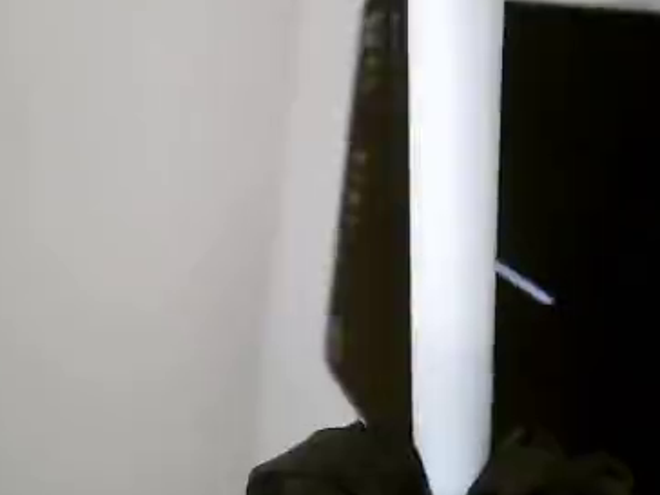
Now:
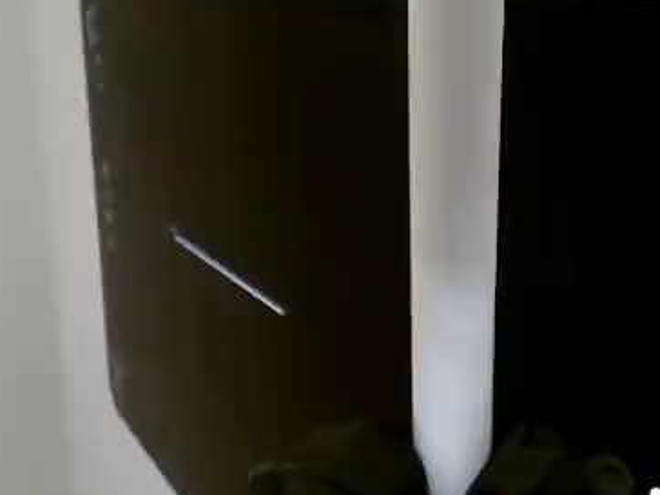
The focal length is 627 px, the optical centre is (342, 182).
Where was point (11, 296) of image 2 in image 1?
[230, 244]
